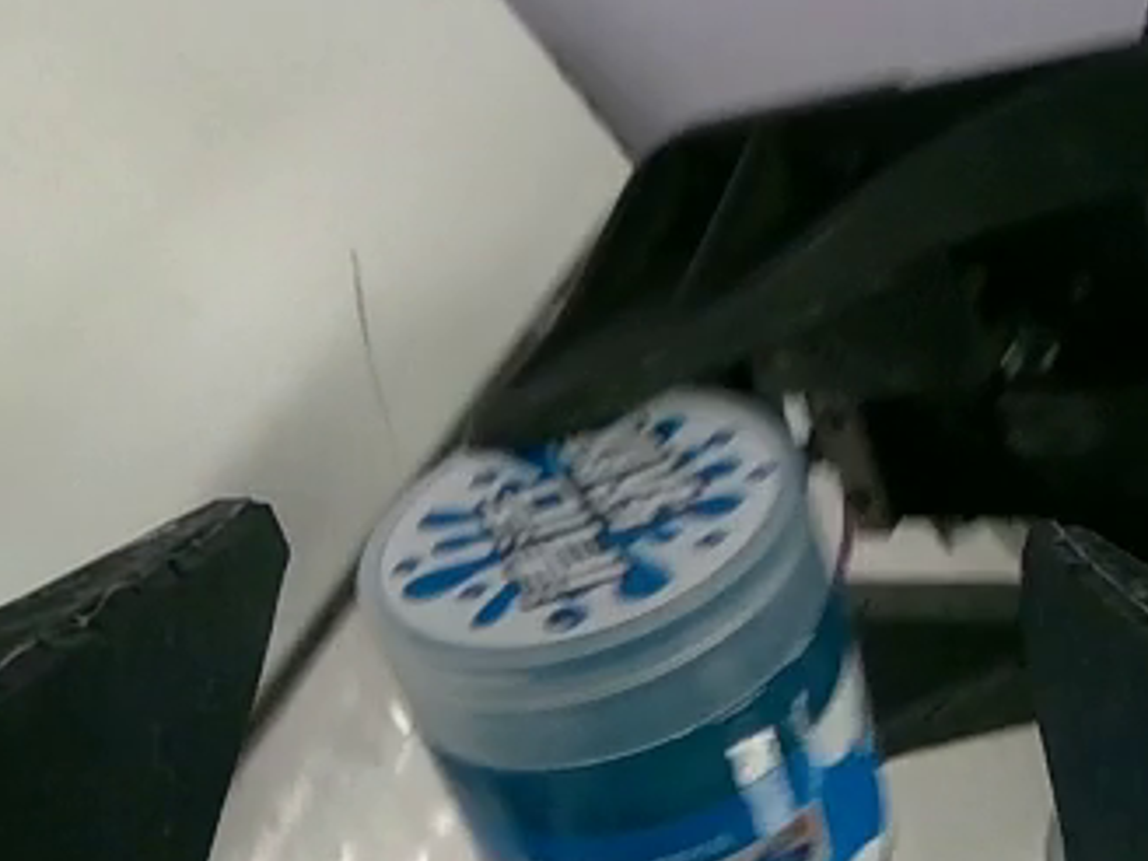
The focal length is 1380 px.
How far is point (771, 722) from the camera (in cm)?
18.8
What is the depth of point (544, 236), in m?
0.728
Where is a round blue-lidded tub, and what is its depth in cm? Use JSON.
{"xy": [607, 610], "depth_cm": 17.9}
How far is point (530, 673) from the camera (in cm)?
17.9
